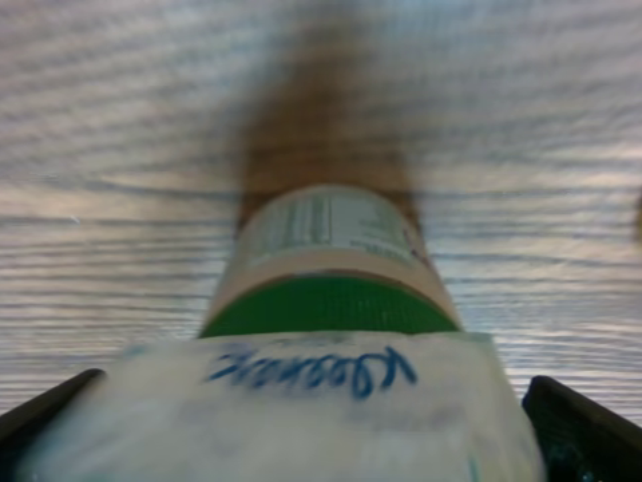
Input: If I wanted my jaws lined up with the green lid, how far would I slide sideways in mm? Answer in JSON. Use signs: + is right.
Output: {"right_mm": 4}
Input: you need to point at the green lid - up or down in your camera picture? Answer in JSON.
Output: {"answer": "up"}
